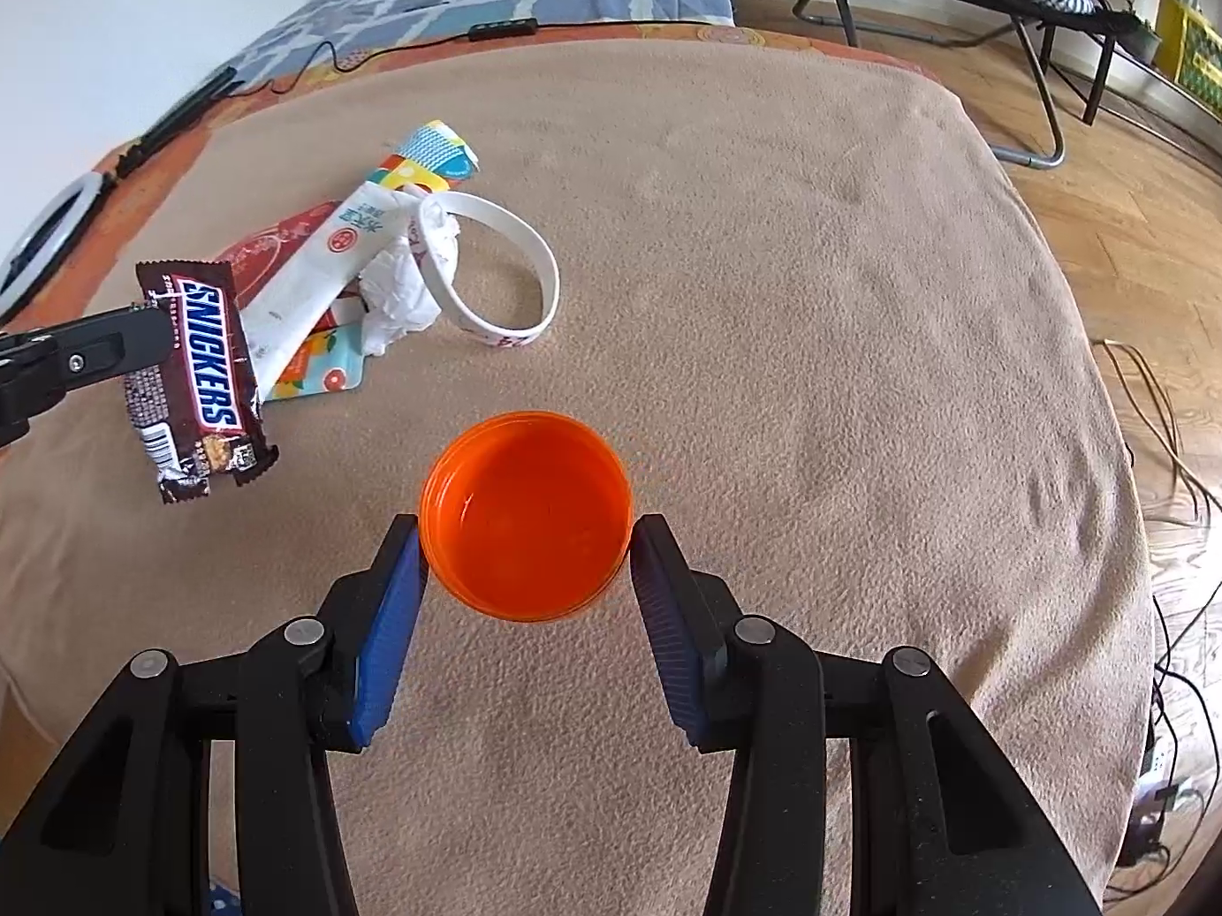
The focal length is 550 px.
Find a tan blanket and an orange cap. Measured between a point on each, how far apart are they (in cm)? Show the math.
Tan blanket: pixel (817, 324), depth ≈ 19.2 cm
Orange cap: pixel (523, 508), depth ≈ 11.5 cm
Offset in the image plane ≈ 12.5 cm
Depth offset = 19.2 - 11.5 = 7.7 cm
Straight-line distance = sqrt(offset in the image plane^2 + depth offset^2) = sqrt(12.5^2 + 7.7^2) = 14.7 cm
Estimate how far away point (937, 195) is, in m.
0.222
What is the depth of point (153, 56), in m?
0.691
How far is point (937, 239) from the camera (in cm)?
20.6
